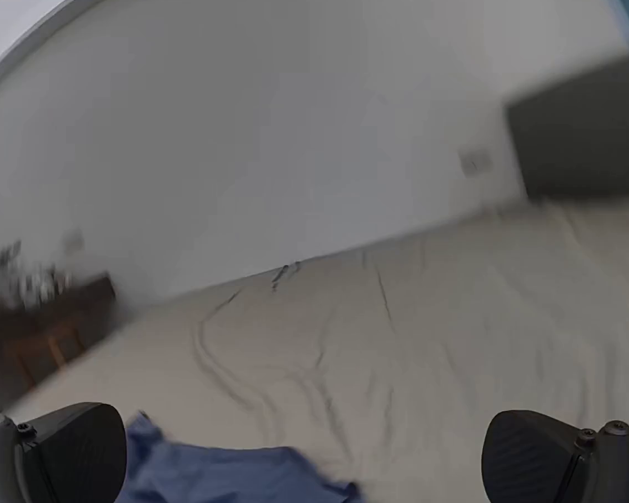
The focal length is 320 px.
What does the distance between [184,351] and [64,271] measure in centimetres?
115.3

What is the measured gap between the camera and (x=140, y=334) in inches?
40.40

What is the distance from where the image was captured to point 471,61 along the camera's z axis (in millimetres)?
1296

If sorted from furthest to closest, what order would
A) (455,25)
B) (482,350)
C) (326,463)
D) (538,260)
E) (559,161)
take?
(455,25) > (559,161) > (538,260) > (482,350) > (326,463)

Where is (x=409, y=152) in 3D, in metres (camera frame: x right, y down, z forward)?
(0.447, -0.464, 1.394)

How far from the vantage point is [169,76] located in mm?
1316

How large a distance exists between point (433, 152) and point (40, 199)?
7.285 ft

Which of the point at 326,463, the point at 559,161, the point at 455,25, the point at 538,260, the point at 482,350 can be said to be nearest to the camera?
the point at 326,463

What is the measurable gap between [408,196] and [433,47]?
2.558 feet

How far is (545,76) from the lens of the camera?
1284 millimetres

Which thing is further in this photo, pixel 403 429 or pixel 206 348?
pixel 206 348

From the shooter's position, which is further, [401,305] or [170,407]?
[401,305]

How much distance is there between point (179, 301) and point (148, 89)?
3.545 feet

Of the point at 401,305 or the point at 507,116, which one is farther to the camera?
the point at 507,116

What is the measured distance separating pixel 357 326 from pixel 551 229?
84.8 centimetres

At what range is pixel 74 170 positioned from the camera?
4.581 ft

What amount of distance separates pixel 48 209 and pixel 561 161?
267.1 centimetres

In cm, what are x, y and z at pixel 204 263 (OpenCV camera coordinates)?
(-53.9, 6.1, 149.4)

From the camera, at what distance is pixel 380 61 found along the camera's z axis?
131.2 centimetres

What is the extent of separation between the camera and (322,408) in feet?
1.494

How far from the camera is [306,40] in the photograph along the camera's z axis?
50.90 inches

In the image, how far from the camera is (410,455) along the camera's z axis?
320mm

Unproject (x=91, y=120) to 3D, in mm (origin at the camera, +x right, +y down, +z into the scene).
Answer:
(-1205, -719, 1346)
